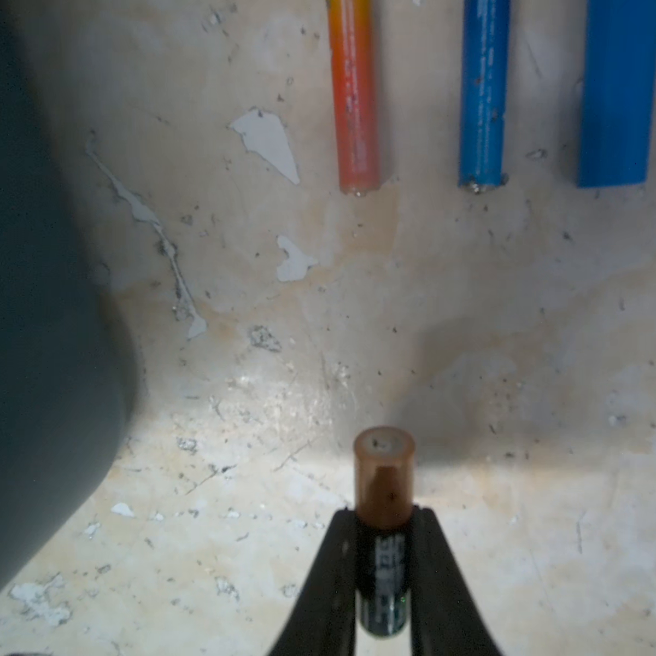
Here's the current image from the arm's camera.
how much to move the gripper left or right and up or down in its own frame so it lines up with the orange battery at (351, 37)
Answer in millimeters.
left 4, up 103
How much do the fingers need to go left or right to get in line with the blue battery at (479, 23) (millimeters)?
right 23
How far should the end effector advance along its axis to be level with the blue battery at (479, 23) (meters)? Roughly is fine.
0.03
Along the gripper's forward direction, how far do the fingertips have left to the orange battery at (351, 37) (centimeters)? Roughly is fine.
3
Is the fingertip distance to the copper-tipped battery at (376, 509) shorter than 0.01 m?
No.
